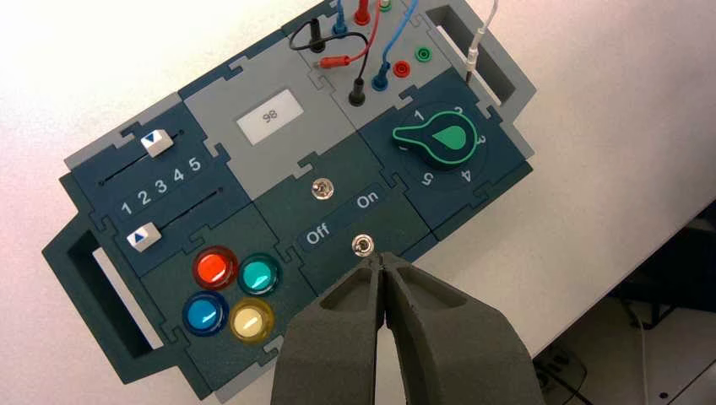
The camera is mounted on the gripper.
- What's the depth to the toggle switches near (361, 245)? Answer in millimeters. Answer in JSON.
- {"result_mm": 282}
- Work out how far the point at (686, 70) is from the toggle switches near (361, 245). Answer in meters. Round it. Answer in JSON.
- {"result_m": 0.44}
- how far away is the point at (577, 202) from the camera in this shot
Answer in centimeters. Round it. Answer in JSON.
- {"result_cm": 39}
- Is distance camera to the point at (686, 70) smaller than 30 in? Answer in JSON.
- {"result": true}
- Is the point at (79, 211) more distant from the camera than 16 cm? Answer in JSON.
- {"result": true}
